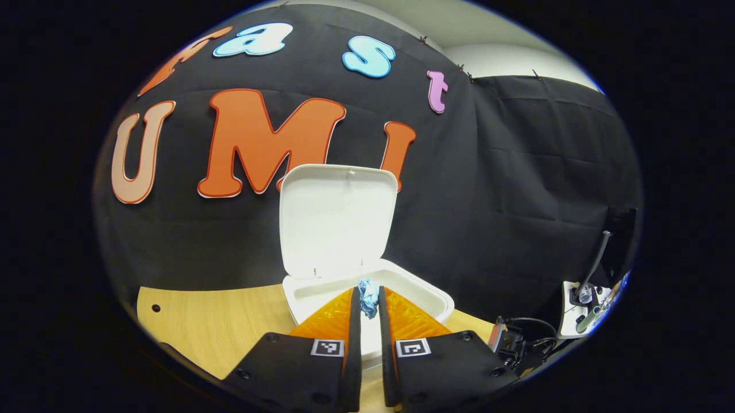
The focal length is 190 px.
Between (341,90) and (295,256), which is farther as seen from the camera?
(341,90)

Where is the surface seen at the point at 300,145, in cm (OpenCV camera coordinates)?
(-17.1, -19.3, 42.2)

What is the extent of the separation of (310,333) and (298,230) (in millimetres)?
199

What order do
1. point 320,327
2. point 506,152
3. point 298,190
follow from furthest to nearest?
point 506,152 > point 298,190 > point 320,327

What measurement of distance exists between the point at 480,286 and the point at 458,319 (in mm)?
337

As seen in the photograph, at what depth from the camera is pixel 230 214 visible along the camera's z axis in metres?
0.375

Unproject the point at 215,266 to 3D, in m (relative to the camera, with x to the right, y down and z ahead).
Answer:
(-0.445, 0.183, 0.381)

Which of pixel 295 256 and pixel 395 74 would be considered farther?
pixel 395 74

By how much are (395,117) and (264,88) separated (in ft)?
1.432

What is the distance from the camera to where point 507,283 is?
59.6 centimetres

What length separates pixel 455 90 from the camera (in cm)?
65.8

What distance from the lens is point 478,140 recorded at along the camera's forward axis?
2.296ft

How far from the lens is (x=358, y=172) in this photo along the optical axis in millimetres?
269

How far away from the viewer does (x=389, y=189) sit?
300 mm

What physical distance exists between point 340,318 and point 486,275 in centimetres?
85.0

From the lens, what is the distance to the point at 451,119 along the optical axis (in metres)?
0.689

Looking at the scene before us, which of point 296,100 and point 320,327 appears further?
point 296,100

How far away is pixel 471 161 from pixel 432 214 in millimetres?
330

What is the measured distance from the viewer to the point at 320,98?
0.400 meters

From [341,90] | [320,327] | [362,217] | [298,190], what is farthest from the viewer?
[341,90]

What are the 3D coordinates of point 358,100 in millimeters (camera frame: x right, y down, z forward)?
(-24, -382, 464)

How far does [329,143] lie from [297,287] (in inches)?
16.00

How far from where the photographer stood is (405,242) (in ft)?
2.426
